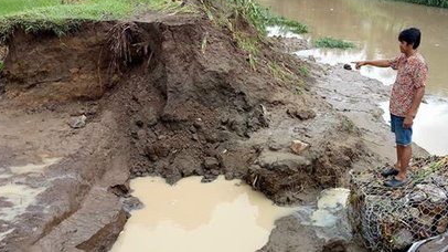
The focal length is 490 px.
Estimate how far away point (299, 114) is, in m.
5.97
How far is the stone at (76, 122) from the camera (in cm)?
525.4
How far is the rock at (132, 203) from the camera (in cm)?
462.1
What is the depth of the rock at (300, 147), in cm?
503.5
